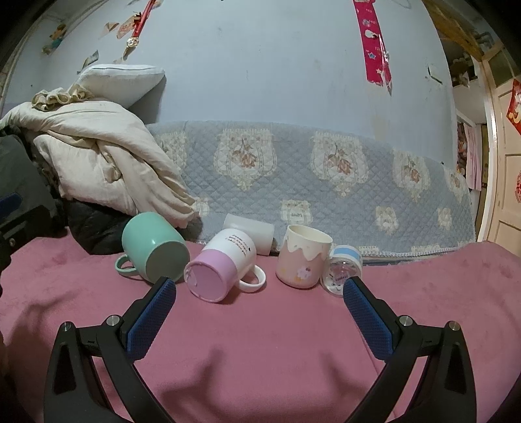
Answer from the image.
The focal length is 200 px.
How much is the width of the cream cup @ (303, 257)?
3.0 inches

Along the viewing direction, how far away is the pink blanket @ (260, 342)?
7.6 inches

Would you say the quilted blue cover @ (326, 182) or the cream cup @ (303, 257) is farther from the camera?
The quilted blue cover

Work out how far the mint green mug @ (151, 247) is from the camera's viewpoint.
8.9 inches

